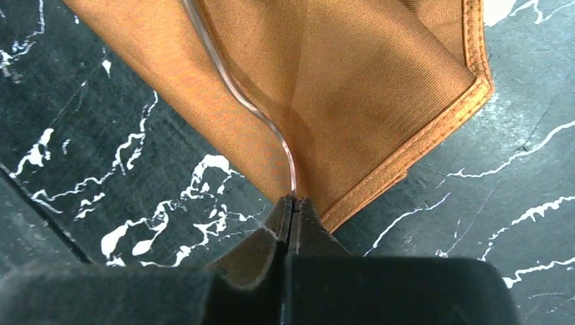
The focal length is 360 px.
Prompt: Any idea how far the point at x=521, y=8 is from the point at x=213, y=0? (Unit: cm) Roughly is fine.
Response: 12 cm

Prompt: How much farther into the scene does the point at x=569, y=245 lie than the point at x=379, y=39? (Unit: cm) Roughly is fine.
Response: 2 cm

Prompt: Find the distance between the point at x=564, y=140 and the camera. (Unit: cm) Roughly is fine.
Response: 14 cm

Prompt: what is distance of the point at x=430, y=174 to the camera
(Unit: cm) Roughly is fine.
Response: 16 cm

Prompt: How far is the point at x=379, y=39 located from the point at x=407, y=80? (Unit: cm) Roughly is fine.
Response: 2 cm

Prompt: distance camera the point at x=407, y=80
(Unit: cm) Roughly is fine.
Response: 13 cm

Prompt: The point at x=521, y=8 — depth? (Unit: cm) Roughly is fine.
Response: 13 cm

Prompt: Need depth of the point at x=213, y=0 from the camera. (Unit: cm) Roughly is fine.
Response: 14 cm

